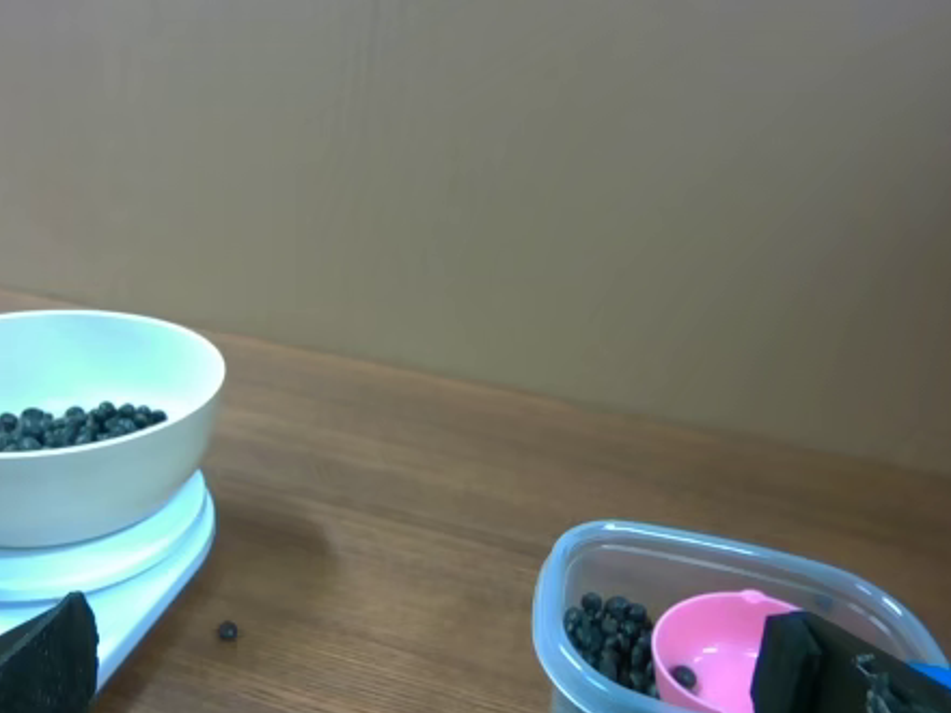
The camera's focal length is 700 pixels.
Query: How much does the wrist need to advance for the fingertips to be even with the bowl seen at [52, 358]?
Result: Roughly 307 millimeters.
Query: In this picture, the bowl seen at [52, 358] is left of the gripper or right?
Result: Left!
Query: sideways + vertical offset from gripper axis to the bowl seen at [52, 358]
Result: 229 millimeters to the left, then 84 millimeters down.
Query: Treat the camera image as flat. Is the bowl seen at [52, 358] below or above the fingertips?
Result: Above.
